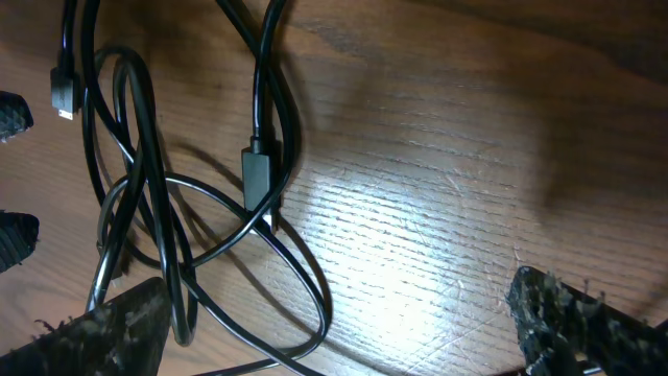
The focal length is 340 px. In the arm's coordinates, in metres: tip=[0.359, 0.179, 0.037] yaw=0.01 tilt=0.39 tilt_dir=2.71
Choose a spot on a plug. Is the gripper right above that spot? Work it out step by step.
Plug: at (66, 87)
Spot straight below the gripper: (370, 245)
Offset right in the picture ≈ -0.149 m
Offset up in the picture ≈ 0.061 m
Picture right, in the arm's axes = (cos(yaw), sin(yaw)) = (cos(0.01), sin(0.01)) = (1.000, 0.010)
Picture up, in the arm's axes = (-sin(yaw), cos(yaw)) = (-0.010, 1.000)
Move = offset right × picture right + offset up × picture up = -0.149 × (1.000, 0.010) + 0.061 × (-0.010, 1.000) = (-0.150, 0.060) m
New position = tip + move = (0.359, 0.179) + (-0.150, 0.060) = (0.209, 0.239) m
Length of the move = √((-0.150)² + 0.060²) = 0.162 m
Lined up (within 0.02 m)? 0.162 ≥ 0.02, so no
